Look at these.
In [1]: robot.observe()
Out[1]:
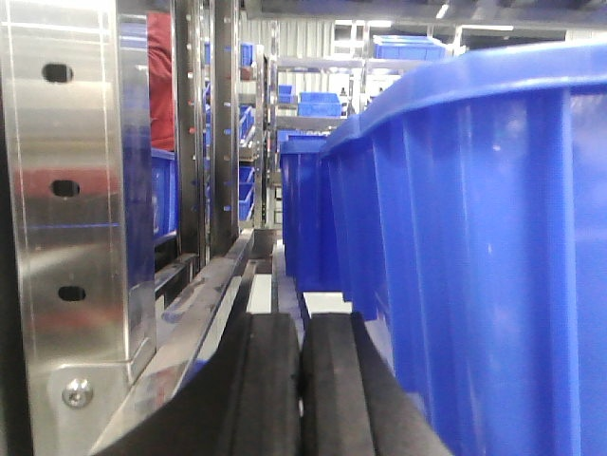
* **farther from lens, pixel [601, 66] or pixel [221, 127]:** pixel [221, 127]
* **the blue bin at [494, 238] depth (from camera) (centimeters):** 16
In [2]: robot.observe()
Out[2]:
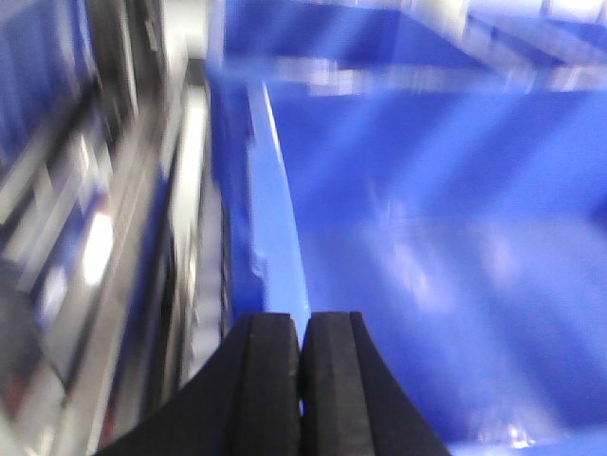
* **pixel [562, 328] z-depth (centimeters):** 41
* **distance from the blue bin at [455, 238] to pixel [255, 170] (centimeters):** 30
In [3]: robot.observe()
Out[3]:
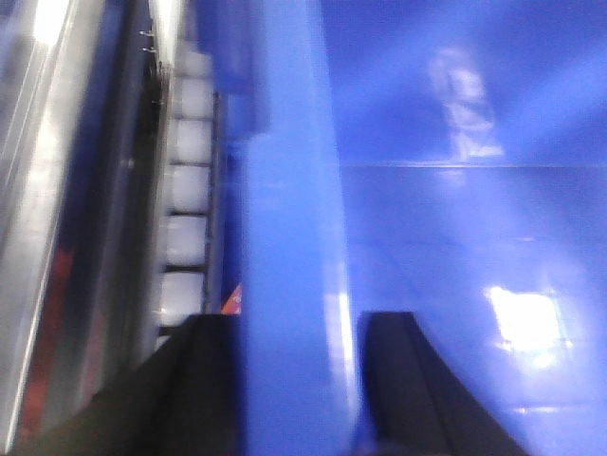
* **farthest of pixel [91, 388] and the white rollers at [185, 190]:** white rollers at [185, 190]
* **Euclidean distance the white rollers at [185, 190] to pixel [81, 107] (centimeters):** 10
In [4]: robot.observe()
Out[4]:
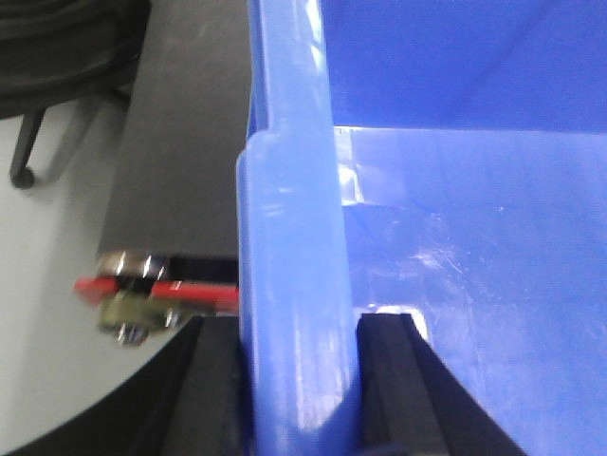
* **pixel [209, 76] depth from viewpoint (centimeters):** 55
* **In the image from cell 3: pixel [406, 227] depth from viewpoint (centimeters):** 30
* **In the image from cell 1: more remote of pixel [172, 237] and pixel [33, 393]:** pixel [172, 237]
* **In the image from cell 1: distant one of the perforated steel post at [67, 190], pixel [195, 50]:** pixel [195, 50]
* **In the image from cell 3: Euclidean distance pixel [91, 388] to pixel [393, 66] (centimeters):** 24
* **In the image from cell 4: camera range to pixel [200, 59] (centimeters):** 56
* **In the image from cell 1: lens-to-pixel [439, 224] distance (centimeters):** 17
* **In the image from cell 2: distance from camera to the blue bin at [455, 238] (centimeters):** 50
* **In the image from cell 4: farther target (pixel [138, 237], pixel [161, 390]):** pixel [138, 237]
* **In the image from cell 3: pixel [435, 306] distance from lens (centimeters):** 28
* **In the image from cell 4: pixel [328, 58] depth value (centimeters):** 24
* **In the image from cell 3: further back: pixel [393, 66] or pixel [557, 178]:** pixel [557, 178]
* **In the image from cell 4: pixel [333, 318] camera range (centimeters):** 9
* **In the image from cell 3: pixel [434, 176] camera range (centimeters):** 32
